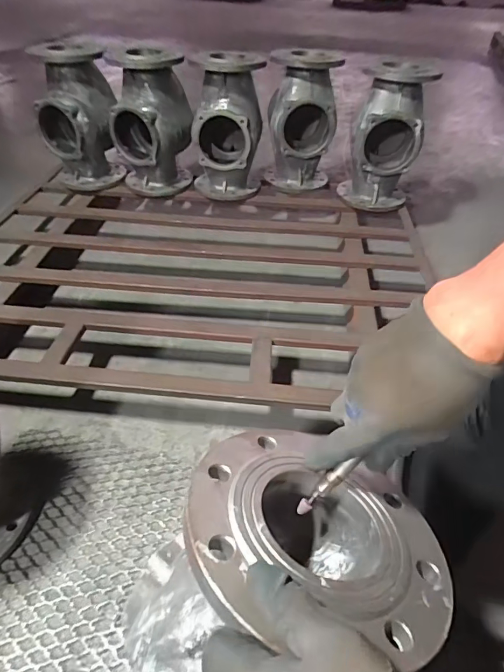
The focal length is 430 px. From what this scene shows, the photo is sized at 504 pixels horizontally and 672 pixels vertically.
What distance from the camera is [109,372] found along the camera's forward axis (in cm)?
78.8

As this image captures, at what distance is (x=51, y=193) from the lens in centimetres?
142.1

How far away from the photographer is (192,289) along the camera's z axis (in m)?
1.034

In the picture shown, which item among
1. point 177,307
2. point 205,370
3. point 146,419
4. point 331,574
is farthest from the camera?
point 177,307

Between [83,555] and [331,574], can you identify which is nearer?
[331,574]

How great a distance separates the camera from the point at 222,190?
1.381 meters

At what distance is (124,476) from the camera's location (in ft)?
2.543

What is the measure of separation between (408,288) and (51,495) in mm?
1035

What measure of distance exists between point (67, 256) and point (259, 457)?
109.8cm

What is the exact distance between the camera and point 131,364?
3.203 feet

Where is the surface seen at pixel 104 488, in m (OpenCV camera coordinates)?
(-0.263, 0.272, 0.759)

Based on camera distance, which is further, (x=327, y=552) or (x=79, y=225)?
(x=79, y=225)

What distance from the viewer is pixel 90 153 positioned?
4.205 feet

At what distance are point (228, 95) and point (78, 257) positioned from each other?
626 mm

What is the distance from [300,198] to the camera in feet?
4.665

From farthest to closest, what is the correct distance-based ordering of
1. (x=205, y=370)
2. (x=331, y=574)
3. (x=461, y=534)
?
(x=205, y=370), (x=461, y=534), (x=331, y=574)

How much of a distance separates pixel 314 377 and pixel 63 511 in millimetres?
566

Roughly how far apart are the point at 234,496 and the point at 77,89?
4.199ft

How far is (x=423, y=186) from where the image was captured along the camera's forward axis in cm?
186.6

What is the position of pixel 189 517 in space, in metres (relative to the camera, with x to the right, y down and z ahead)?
(-0.045, 0.130, 0.306)

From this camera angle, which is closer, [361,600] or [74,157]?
[361,600]

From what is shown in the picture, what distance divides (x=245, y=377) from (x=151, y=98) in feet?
2.724

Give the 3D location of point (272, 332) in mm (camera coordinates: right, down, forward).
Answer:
(44, -7, 901)
